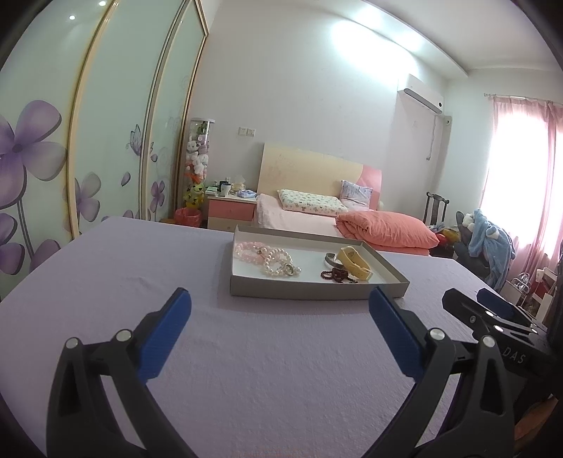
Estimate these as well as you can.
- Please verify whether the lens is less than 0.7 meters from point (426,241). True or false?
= false
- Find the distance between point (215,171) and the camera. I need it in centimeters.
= 216.5
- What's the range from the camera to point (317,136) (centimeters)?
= 222.1
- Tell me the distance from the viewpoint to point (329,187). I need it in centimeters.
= 236.6
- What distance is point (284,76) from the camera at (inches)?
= 75.6
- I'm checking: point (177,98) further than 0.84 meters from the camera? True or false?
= true
